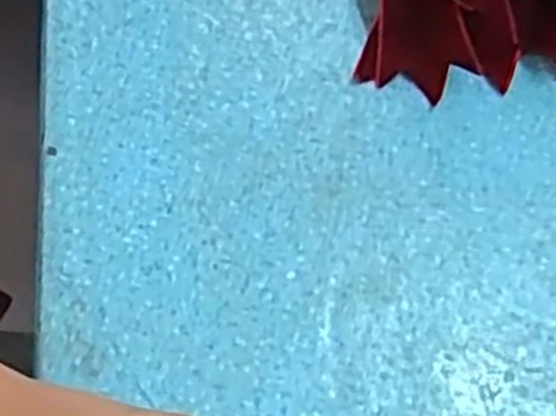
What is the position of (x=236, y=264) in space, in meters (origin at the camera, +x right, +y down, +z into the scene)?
(-0.016, 0.021, 0.346)

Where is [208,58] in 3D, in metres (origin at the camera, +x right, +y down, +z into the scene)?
(-0.031, -0.066, 0.401)

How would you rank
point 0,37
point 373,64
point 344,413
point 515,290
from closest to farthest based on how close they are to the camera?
1. point 344,413
2. point 515,290
3. point 373,64
4. point 0,37

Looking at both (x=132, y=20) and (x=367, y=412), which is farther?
(x=132, y=20)

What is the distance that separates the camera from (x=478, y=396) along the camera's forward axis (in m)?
0.329

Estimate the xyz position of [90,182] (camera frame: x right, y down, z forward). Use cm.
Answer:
(-7.3, -1.0, 35.7)

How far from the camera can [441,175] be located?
382 millimetres

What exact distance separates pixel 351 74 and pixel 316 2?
4.7 cm

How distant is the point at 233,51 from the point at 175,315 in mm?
132

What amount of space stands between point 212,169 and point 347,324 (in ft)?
0.271

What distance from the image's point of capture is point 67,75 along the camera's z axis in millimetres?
386

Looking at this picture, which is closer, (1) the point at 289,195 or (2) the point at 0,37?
(1) the point at 289,195

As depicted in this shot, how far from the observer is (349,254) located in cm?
35.6

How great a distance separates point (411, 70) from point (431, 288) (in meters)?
0.105

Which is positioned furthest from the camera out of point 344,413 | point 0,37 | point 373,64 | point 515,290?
point 0,37

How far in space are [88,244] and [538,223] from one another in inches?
6.96

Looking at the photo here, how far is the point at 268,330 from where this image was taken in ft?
1.093

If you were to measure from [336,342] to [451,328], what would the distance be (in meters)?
0.043

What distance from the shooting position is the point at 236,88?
1.293 feet

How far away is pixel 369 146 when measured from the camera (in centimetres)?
38.7

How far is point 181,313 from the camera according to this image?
0.333m

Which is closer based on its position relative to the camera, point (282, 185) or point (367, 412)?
point (367, 412)

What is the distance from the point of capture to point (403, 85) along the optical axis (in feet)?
1.329
